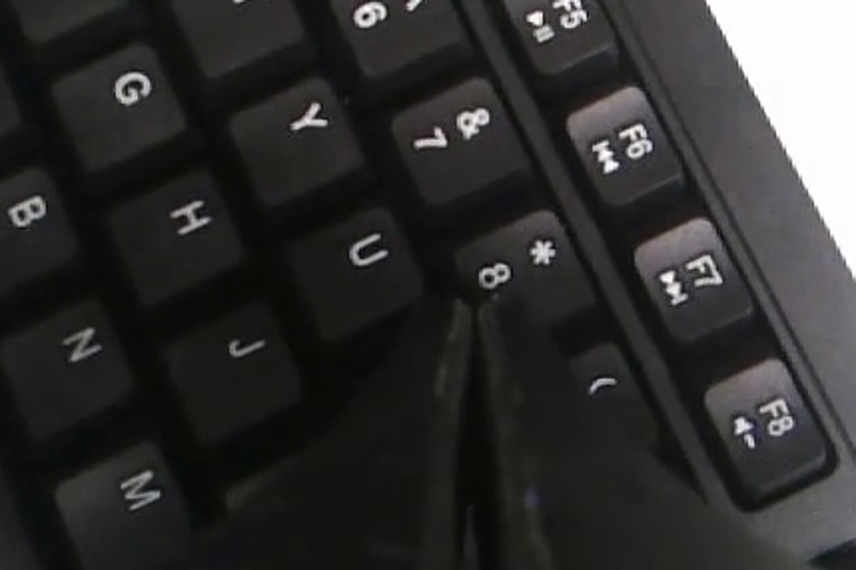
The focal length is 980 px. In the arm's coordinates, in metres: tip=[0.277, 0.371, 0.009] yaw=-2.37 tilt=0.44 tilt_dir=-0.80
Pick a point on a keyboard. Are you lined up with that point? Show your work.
Keyboard: at (238, 28)
Where the gripper would land: (472, 416)
Offset right in the image ≈ -0.032 m
Offset up in the image ≈ 0.050 m
Image right, in the arm's axes = (cos(yaw), sin(yaw)) = (cos(-2.37), sin(-2.37)) = (-0.717, -0.697)
Image up, in the arm's axes = (-sin(yaw), cos(yaw)) = (0.697, -0.717)
Move = offset right × image right + offset up × image up = -0.032 × (-0.717, -0.697) + 0.050 × (0.697, -0.717) = (0.058, -0.014) m
New position = tip + move = (0.277, 0.371) + (0.058, -0.014) = (0.335, 0.357) m
Distance to move = √(0.058² + (-0.014)²) = 0.060 m
Lined up (within 0.02 m)? 0.060 ≥ 0.02, so no
